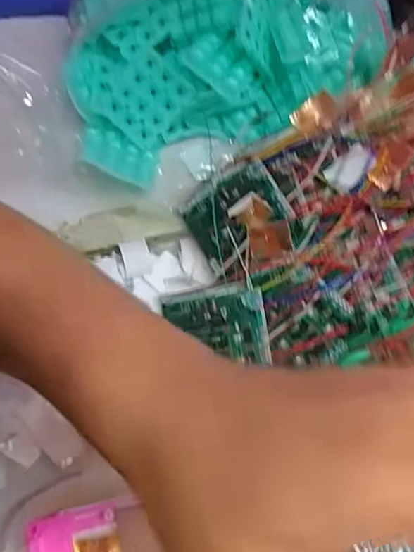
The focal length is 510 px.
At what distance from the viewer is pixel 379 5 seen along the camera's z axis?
0.377 meters

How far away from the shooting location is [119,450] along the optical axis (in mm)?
162

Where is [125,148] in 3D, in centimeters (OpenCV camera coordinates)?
(-6.1, -9.6, 38.3)

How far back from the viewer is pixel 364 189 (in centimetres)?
33.6

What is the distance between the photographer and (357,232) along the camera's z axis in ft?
1.128

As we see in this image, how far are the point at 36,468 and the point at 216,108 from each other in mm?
284

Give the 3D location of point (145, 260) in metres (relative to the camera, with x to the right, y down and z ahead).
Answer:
(-0.047, -0.012, 0.392)

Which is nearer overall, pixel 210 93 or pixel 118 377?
pixel 118 377

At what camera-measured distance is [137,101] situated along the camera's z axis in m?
0.379

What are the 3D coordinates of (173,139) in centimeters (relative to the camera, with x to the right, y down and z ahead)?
(-2.7, -11.1, 41.2)

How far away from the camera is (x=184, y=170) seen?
1.343 feet

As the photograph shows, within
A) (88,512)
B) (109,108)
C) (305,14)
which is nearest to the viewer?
(88,512)

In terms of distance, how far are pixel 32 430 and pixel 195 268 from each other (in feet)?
0.529

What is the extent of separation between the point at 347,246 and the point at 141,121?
0.174m

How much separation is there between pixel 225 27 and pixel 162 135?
91 millimetres

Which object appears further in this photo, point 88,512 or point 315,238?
point 315,238

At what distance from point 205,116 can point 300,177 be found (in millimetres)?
96

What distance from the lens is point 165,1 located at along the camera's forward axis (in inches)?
14.67

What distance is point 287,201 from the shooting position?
35.4cm

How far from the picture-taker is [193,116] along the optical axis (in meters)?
0.391

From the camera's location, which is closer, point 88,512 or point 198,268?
point 88,512

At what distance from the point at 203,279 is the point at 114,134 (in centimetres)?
13.0

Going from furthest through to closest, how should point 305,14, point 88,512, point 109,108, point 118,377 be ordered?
point 109,108 → point 305,14 → point 88,512 → point 118,377
